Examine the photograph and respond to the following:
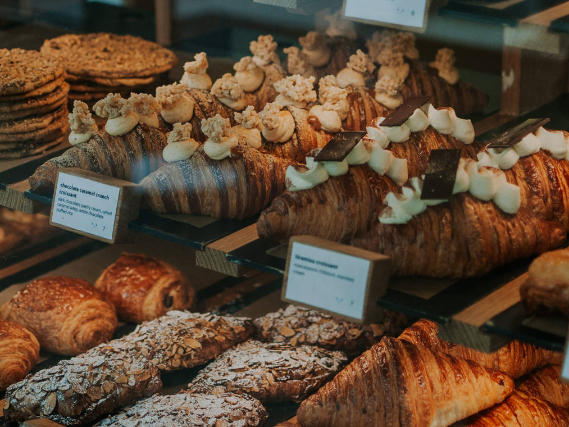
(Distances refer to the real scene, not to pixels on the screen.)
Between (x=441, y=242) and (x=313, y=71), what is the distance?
0.84 meters

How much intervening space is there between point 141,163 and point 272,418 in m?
0.58

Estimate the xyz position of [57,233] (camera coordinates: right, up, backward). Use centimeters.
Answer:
(-67, -6, -298)

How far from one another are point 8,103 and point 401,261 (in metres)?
1.05

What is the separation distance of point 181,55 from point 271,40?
481 millimetres

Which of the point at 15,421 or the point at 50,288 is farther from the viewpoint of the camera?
the point at 50,288

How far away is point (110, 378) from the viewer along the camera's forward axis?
6.90 ft

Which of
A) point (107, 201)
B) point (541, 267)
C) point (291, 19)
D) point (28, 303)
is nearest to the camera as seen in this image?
point (541, 267)

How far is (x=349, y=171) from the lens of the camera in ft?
5.89

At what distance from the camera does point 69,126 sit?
89.6 inches

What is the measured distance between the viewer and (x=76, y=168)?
200 centimetres

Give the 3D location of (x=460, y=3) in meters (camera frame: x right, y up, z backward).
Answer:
(0.28, 0.33, -1.65)

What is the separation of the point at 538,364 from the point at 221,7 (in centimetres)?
136

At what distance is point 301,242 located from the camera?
1.64 metres

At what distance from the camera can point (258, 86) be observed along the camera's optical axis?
2.32 metres

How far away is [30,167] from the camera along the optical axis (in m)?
2.22

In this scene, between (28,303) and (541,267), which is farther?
(28,303)

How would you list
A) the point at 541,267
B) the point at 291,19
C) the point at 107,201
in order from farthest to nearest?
1. the point at 291,19
2. the point at 107,201
3. the point at 541,267

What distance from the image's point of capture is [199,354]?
7.47ft

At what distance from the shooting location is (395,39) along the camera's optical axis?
231cm

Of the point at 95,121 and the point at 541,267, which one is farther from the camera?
the point at 95,121

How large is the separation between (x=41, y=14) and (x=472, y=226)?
6.13ft

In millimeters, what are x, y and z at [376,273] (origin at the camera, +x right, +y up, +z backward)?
(138, -91, -1584)
